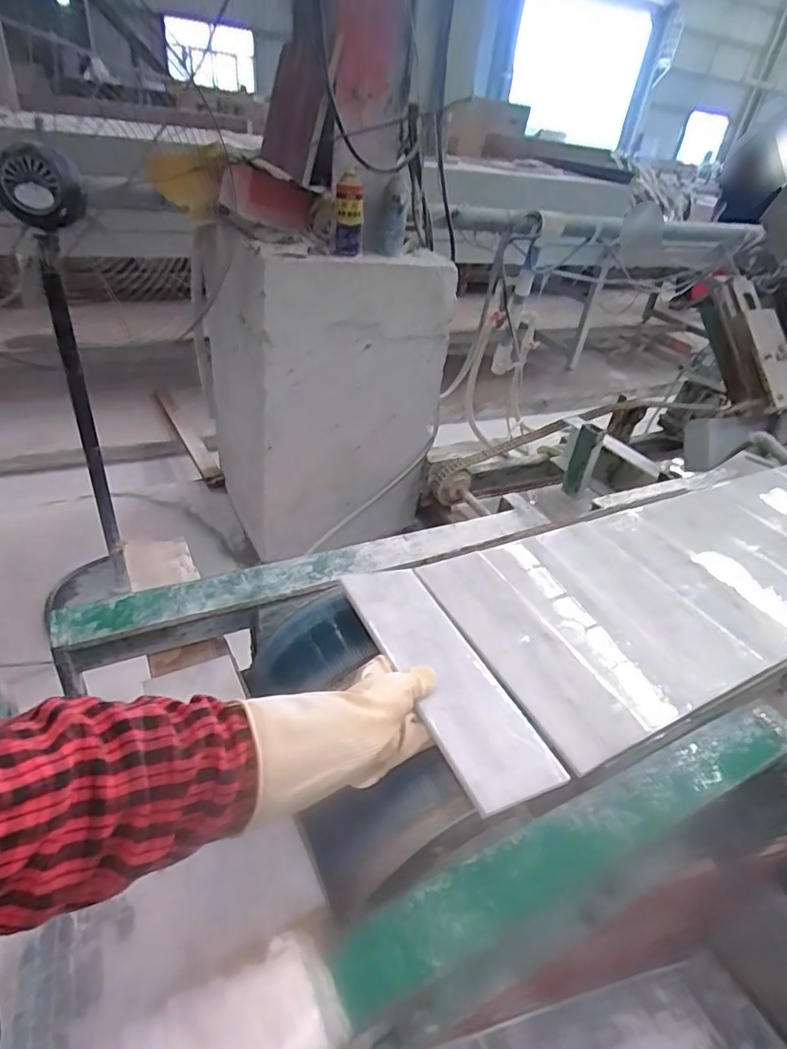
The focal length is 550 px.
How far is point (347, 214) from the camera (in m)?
1.329
